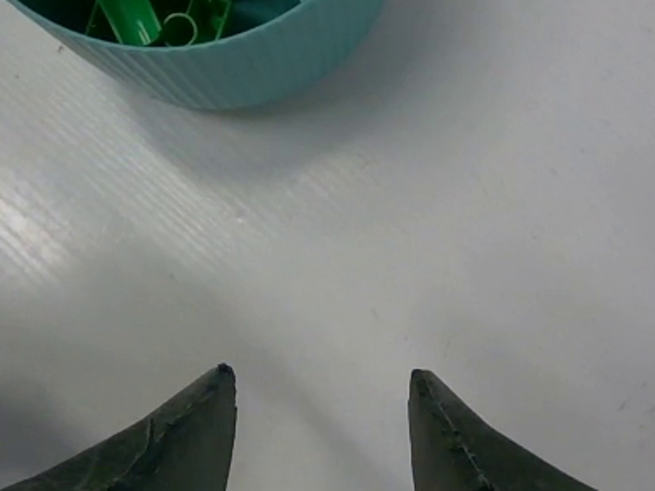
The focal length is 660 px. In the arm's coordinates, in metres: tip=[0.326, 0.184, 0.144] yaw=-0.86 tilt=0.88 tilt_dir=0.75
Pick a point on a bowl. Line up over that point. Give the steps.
Bowl: pixel (233, 74)
Spot straight below the gripper: (348, 345)
Error right in the picture ≈ -0.034 m
Error up in the picture ≈ 0.091 m
Picture right, in the arm's axes = (cos(yaw), sin(yaw)) = (cos(-0.86), sin(-0.86)) = (0.652, -0.758)
Picture up, in the arm's axes = (-sin(yaw), cos(yaw)) = (0.758, 0.652)
Move = error right × picture right + error up × picture up = -0.034 × (0.652, -0.758) + 0.091 × (0.758, 0.652) = (0.047, 0.085) m
Goal = tip + move = (0.326, 0.184) + (0.047, 0.085) = (0.373, 0.269) m
Distance to move = √(0.047² + 0.085²) = 0.097 m
Lined up before the move (within 0.02 m)? 0.097 ≥ 0.02, so no
